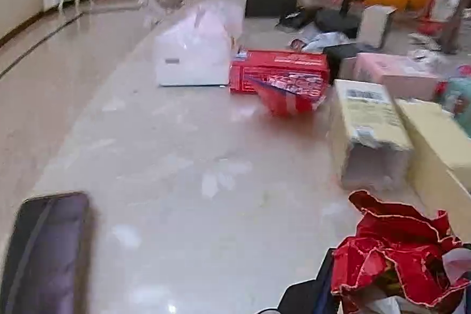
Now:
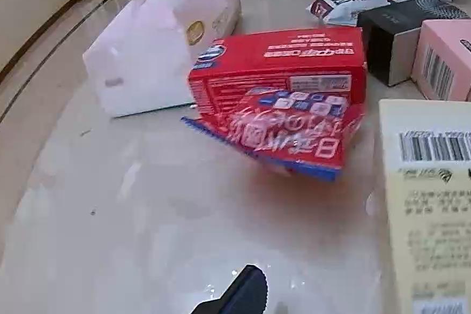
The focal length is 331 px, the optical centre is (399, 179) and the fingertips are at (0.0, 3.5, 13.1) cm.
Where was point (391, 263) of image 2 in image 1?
[342, 123]
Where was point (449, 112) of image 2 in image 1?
[368, 85]
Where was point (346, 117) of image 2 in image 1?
[321, 86]
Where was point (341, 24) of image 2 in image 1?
[312, 53]
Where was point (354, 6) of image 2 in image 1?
[319, 44]
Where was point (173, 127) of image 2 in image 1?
[204, 94]
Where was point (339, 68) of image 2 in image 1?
[314, 71]
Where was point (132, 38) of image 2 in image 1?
[193, 35]
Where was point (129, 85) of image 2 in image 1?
[182, 65]
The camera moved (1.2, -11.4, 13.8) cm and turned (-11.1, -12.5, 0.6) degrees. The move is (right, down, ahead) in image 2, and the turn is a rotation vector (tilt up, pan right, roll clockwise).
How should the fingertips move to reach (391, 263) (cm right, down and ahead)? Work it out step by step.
Same point in image 1: (342, 123)
Lens distortion: small
Corrected for the turn = (342, 123) rotated by (11.1, 12.5, -0.6) degrees = (413, 55)
Disparity in y = 55 − 263 = -208 px
Pixels from centre = 55 − 179 = -124 px
Depth = (focal length × move down − pixels from centre × move ahead) ÷ disparity = (331 × (-11.4) − (-124) × 13.8) ÷ (-208) = (-3773.4 − (-1711.2)) ÷ (-208) = -2062.2 ÷ (-208) = 9.9 cm
Right of the camera = (x − centre x) × depth ÷ focal length = (391 − 399) × 9.9 ÷ 331 = -0.2 cm
Down from the camera = (y − centre y) × depth ÷ focal length = (263 − 179) × 9.9 ÷ 331 = 2.5 cm
Offset = (right, down, depth) − fingertips = (-0.2, 2.5, 9.9) − (0.0, 3.5, 13.1) = (-0.2, -1.0, -3.2) cm
Between the fingers? maybe
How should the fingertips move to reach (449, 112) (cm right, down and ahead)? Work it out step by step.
Same point in image 1: (368, 85)
Lens distortion: small
Corrected for the turn = (368, 85) rotated by (11.1, 12.5, -0.6) degrees = (440, 10)
Disparity in y = 10 − 112 = -102 px
Pixels from centre = 10 − 179 = -169 px
Depth = (focal length × move down − pixels from centre × move ahead) ÷ disparity = (331 × (-11.4) − (-169) × 13.8) ÷ (-102) = (-3773.4 − (-2332.2)) ÷ (-102) = -1441.2 ÷ (-102) = 14.1 cm
Right of the camera = (x − centre x) × depth ÷ focal length = (449 − 399) × 14.1 ÷ 331 = 2.1 cm
Down from the camera = (y − centre y) × depth ÷ focal length = (112 − 179) × 14.1 ÷ 331 = -2.9 cm
Offset = (right, down, depth) − fingertips = (2.1, -2.9, 14.1) − (0.0, 3.5, 13.1) = (2.1, -6.4, 1.0) cm
Between the fingers? no
